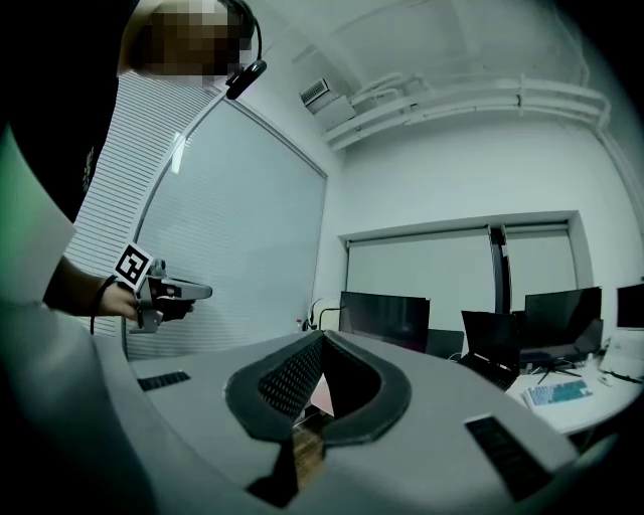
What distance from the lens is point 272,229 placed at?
0.984 m

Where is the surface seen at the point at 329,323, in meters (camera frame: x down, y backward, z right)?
(0.486, -1.040, 0.038)

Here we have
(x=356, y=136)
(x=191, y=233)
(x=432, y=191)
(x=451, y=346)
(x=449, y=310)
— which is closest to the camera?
(x=191, y=233)

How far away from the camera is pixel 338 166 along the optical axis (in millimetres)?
1683

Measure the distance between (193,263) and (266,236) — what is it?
0.455 metres

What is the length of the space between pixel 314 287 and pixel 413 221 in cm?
96.9

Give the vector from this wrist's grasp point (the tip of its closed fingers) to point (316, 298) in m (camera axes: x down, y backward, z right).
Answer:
(0.303, -1.143, -0.059)

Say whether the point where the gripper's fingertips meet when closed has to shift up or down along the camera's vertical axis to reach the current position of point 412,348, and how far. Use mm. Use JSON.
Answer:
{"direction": "down", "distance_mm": 498}

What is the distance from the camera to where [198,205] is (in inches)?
24.99

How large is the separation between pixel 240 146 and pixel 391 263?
4.869ft

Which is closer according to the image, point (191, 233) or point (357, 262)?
point (191, 233)

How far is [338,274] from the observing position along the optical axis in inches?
60.39

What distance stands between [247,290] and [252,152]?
91.4 cm

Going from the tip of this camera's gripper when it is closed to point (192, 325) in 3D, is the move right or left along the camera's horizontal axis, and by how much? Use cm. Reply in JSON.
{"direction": "left", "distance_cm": 64.1}

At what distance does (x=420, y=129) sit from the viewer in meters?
1.219

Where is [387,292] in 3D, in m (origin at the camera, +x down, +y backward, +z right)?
(0.317, -1.252, 0.555)

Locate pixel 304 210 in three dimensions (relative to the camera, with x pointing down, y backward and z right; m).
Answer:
(-0.378, -1.232, -0.166)

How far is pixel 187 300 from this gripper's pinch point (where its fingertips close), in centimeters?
28.9

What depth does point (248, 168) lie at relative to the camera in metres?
0.851

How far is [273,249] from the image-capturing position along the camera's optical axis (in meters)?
0.980

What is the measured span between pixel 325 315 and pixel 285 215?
77.7cm

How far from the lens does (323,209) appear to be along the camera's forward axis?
1403 mm

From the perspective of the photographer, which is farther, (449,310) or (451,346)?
(449,310)

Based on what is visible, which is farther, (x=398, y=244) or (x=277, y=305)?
(x=398, y=244)

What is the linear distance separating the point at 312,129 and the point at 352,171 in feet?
2.186

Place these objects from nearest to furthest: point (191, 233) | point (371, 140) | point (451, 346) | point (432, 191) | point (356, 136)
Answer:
point (191, 233), point (451, 346), point (432, 191), point (356, 136), point (371, 140)

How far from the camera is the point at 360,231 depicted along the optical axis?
140.2 centimetres
